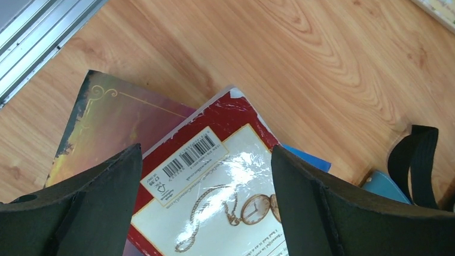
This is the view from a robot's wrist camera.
Only counting the approach direction, the darker book near (112, 113) is forward of the fingertip plane by 3.8 cm.
Lining my fingers up with the darker book near (112, 113) takes a sideways move of 6.8 cm to the left.
